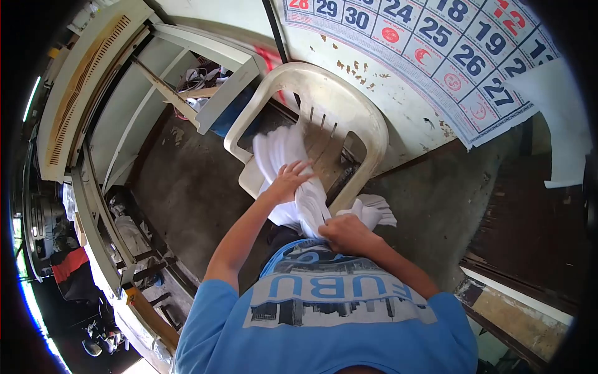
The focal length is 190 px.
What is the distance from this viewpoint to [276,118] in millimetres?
1318

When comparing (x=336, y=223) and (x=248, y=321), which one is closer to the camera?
(x=248, y=321)

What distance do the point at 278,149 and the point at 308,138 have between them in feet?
0.820

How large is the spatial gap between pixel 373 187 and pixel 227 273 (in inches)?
45.50

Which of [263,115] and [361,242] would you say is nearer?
[361,242]

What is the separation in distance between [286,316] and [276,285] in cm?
5.7

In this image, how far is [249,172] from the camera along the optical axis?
895mm

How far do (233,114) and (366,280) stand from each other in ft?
3.363

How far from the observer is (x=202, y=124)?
535mm

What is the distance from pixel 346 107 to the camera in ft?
1.937

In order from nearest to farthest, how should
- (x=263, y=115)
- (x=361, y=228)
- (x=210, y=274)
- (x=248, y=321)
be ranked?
(x=248, y=321)
(x=210, y=274)
(x=361, y=228)
(x=263, y=115)

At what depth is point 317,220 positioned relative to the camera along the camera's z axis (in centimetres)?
44.2

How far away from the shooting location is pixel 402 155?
67.8 cm

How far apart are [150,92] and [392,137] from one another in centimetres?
112.3

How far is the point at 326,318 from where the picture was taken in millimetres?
193

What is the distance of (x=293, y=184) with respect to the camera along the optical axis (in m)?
0.511

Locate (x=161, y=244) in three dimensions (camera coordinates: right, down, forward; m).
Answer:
(-1.323, 0.433, 1.376)

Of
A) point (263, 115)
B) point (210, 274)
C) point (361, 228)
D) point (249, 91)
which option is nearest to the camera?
point (210, 274)

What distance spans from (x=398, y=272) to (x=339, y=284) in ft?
0.495

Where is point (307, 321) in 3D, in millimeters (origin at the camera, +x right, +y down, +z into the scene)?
(4, 144, 190)

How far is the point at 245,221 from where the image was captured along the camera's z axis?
40.5 centimetres

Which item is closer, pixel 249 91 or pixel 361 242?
pixel 361 242

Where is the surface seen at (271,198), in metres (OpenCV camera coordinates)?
(-0.078, 0.002, 0.454)
